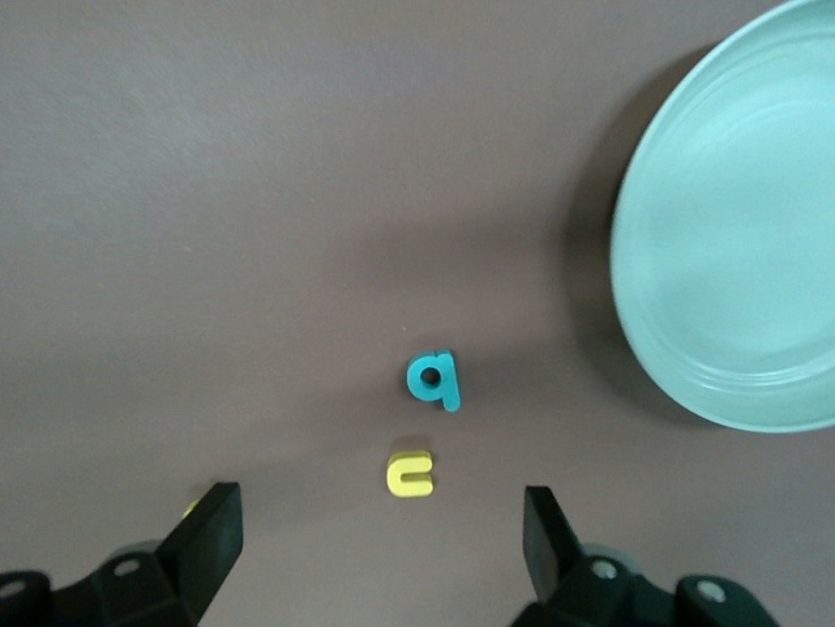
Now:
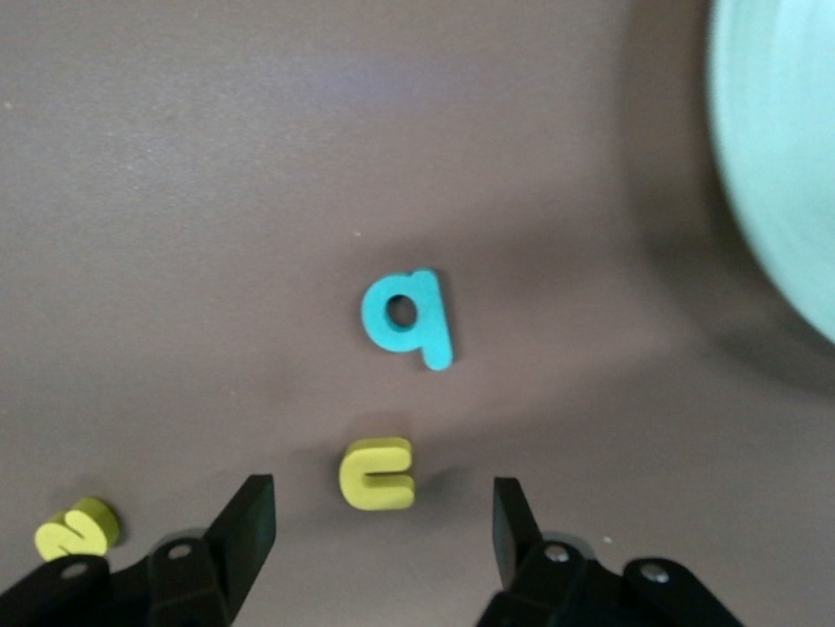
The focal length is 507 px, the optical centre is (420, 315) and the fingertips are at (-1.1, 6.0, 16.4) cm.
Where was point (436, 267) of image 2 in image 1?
[452, 348]
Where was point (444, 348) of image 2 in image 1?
[456, 399]
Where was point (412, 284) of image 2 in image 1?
[438, 361]
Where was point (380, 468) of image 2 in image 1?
[412, 470]
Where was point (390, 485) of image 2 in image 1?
[418, 481]
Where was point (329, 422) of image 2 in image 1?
[380, 441]
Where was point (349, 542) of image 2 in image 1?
[390, 518]
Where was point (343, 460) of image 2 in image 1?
[389, 465]
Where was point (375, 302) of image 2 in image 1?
[414, 372]
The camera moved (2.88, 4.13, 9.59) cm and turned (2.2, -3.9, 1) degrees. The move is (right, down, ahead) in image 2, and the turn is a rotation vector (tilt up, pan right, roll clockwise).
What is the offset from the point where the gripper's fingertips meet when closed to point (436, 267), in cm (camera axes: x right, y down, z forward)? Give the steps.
In image 1: (452, 348)
Lens distortion: small
Corrected for the turn = (452, 348) rotated by (-2.2, 3.9, -1) degrees = (488, 367)
Parallax in y = 367 - 267 = 100 px
Pixels from centre = 367 - 315 = 52 px
Depth = (focal length * move down - pixels from centre * move ahead) / parallax = (507 * 4.13 - 52 * 9.59) / 100 = (2093.91 - 498.68) / 100 = 1595.23 / 100 = 16.0 cm
Right of the camera = (x - centre x) * depth / focal length = (436 - 420) * 16.0 / 507 = 0.5 cm
Down from the camera = (y - centre y) * depth / focal length = (267 - 315) * 16.0 / 507 = -1.5 cm
From the fingertips = (right, down, depth) - fingertips = (0.5, -1.5, 16.0) - (-1.1, 6.0, 16.4) = (1.6, -7.5, -0.4) cm
Between the fingers? no
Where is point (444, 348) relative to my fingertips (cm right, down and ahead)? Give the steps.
In image 1: (456, 399)
Lens distortion: small
Corrected for the turn = (456, 399) rotated by (-2.2, 3.9, -1) degrees = (493, 419)
Parallax in y = 419 - 348 = 71 px
Pixels from centre = 419 - 315 = 104 px
Depth = (focal length * move down - pixels from centre * move ahead) / parallax = (507 * 4.13 - 104 * 9.59) / 71 = (2093.91 - 997.36) / 71 = 1096.55 / 71 = 15.4 cm
Right of the camera = (x - centre x) * depth / focal length = (444 - 420) * 15.4 / 507 = 0.7 cm
Down from the camera = (y - centre y) * depth / focal length = (348 - 315) * 15.4 / 507 = 1.0 cm
From the fingertips = (right, down, depth) - fingertips = (0.7, 1.0, 15.4) - (-1.1, 6.0, 16.4) = (1.8, -5.0, -1.0) cm
Between the fingers? no
